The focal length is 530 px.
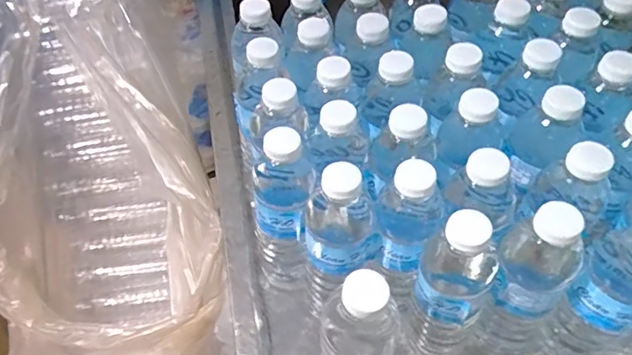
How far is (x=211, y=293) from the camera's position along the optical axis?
697 millimetres

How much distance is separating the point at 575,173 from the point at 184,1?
112.8cm

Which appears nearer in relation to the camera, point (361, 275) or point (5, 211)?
point (361, 275)

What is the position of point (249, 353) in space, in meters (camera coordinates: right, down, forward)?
(-0.069, 0.181, 0.535)

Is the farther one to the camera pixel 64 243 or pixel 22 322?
pixel 64 243

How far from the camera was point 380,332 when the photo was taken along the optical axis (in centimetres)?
53.4

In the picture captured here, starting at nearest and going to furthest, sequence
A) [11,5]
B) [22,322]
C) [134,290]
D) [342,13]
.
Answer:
[342,13]
[22,322]
[11,5]
[134,290]

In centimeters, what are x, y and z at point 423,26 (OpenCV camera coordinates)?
(10.5, -14.9, 54.4)

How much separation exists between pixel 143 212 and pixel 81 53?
0.904ft

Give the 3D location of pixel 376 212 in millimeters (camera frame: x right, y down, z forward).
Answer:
(50, 30, 453)

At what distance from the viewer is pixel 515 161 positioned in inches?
19.88

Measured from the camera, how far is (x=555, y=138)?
48.4 cm

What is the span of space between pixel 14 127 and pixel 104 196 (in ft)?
0.659

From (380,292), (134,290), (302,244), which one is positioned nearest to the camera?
(380,292)

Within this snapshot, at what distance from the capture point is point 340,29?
1.974ft

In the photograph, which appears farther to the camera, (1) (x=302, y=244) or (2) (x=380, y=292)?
(1) (x=302, y=244)

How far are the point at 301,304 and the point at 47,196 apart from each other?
1.750 feet

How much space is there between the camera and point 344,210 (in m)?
0.452

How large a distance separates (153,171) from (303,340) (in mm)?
488

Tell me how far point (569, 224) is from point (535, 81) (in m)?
0.178

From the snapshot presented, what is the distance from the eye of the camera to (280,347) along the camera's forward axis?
54.0 centimetres

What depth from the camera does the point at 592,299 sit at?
43.3 cm

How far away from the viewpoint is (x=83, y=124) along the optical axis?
36.86 inches
